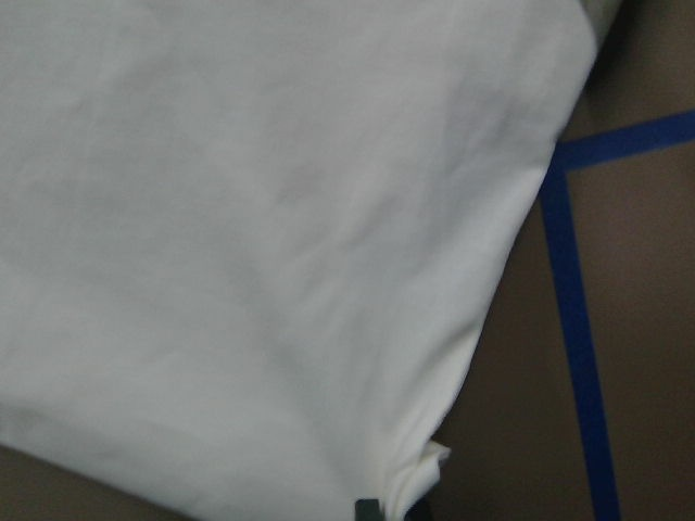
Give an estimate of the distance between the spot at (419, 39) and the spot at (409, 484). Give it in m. 0.140 meters
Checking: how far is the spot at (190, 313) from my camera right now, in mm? Close to 175 millimeters.
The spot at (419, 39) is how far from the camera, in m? 0.160 meters.
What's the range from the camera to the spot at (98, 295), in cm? 17.7 centimeters, roughly.
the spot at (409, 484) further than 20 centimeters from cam no
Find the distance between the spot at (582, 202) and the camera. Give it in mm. Roughly 164 millimeters.
